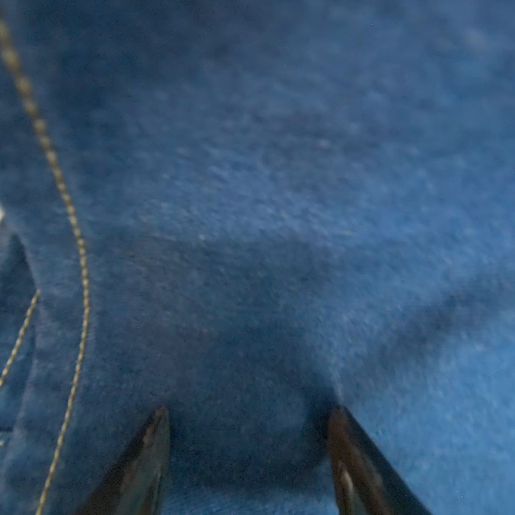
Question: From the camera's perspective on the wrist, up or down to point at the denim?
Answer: From the wrist cam's viewpoint, getting the tool on the denim means going up.

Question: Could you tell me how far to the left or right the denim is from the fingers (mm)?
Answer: The sideways correction needed to align the end effector with the denim is 8 mm right.

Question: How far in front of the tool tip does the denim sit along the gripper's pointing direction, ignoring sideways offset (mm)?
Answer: Measured along the approach axis, the fingertips are short of the denim by 14 mm.

